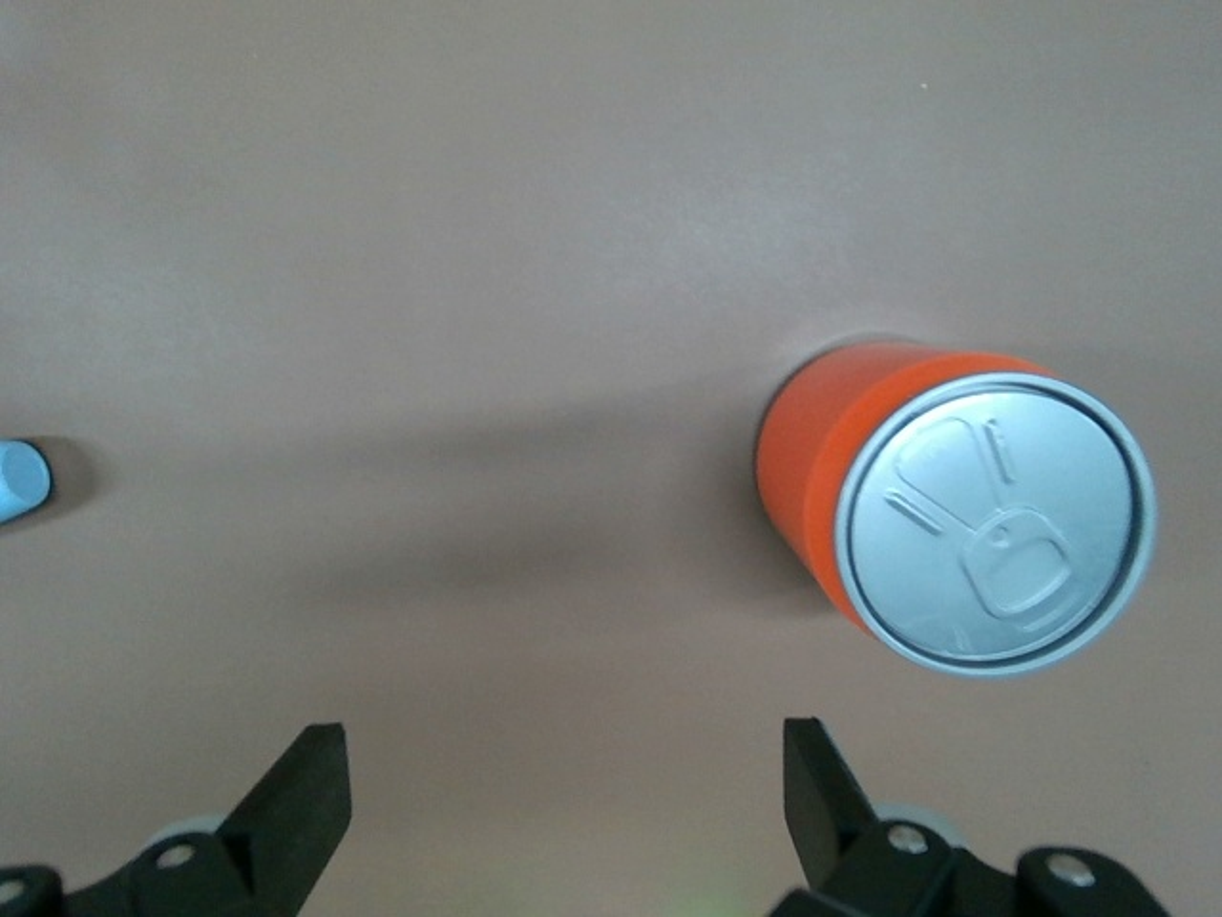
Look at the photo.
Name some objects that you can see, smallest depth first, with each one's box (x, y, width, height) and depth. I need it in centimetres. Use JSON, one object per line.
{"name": "orange can", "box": [756, 342, 401, 334], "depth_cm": 38.0}
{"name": "light blue cylindrical object", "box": [0, 441, 52, 82], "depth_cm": 56.9}

